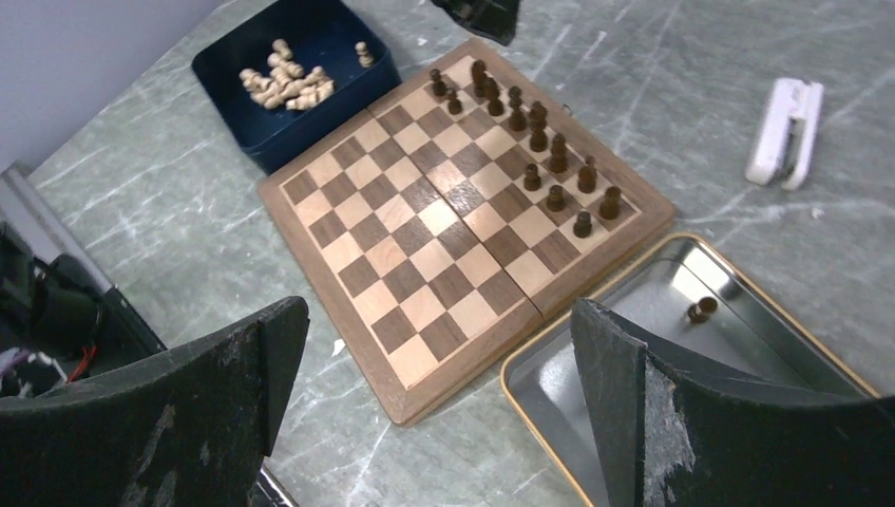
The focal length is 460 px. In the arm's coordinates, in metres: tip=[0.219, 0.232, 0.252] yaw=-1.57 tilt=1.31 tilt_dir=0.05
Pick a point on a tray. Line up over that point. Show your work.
Tray: at (528, 364)
Spot straight below the gripper: (505, 401)
Offset right in the picture ≈ 0.020 m
Offset up in the picture ≈ 0.025 m
Picture right, in the arm's axes = (cos(yaw), sin(yaw)) = (cos(-1.57), sin(-1.57)) = (0.001, -1.000)
Picture up, in the arm's axes = (-sin(yaw), cos(yaw)) = (1.000, 0.001)
Move = offset right · picture right + offset up · picture up = 0.020 · (0.001, -1.000) + 0.025 · (1.000, 0.001) = (0.025, -0.020) m
Goal = tip + move = (0.219, 0.232) + (0.025, -0.020) = (0.244, 0.212) m
Length of the move = √(0.025² + (-0.020)²) = 0.032 m
Lined up already (within 0.02 m)? 0.032 ≥ 0.02, so no
